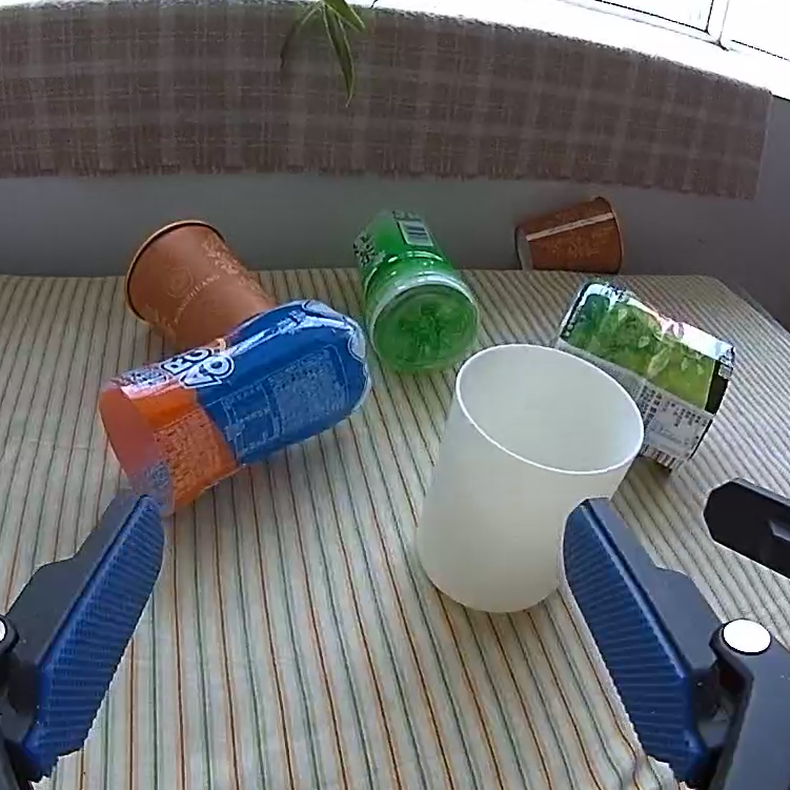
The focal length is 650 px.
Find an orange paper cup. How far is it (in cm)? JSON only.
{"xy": [187, 284], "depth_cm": 34.4}
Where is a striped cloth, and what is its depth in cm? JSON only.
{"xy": [328, 777], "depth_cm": 19.0}
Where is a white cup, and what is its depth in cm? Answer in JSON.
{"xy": [544, 436], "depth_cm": 27.3}
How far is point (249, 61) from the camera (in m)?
0.43
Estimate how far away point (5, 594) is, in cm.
22.9
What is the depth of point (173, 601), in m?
0.24
